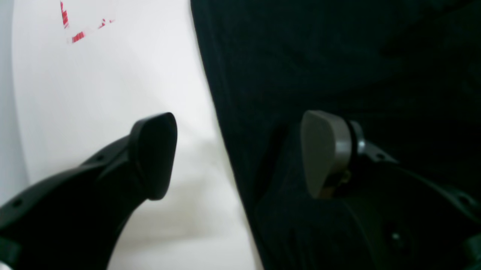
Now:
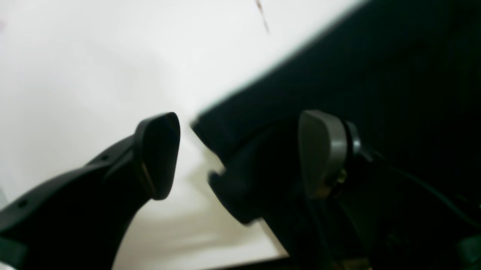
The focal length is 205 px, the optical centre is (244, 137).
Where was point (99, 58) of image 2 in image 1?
[190, 104]
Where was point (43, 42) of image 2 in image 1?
[136, 77]
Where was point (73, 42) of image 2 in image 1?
[167, 84]
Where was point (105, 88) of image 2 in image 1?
[189, 129]
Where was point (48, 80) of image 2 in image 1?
[129, 108]
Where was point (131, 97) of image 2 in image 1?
[213, 143]
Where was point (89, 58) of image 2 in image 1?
[180, 101]
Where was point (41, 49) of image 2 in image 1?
[132, 81]
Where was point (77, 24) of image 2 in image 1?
[177, 71]
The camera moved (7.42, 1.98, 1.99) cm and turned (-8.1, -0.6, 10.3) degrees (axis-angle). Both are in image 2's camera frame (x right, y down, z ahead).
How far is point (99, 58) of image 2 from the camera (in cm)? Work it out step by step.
Same point in image 1: (190, 104)
Lens distortion: small
With the camera's turn undone = (190, 104) rotated by (8.1, 0.6, -10.3) degrees = (183, 84)
Disparity in x = 183 - 99 = 84 px
Pixels from centre = 183 - 244 = -61 px
Depth = (focal length × move right - pixels from centre × move ahead) / disparity = (205 × 7.42 - (-61) × 1.99) / 84 = (1521.1 - (-121.39)) / 84 = 1642.49 / 84 = 19.6 cm
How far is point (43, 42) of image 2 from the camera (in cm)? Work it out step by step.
Same point in image 1: (136, 77)
Lens distortion: small
With the camera's turn undone = (136, 77) rotated by (8.1, 0.6, -10.3) degrees = (122, 66)
Disparity in x = 122 - 43 = 79 px
Pixels from centre = 122 - 244 = -122 px
Depth = (focal length × move right - pixels from centre × move ahead) / disparity = (205 × 7.42 - (-122) × 1.99) / 79 = (1521.1 - (-242.78)) / 79 = 1763.88 / 79 = 22.3 cm
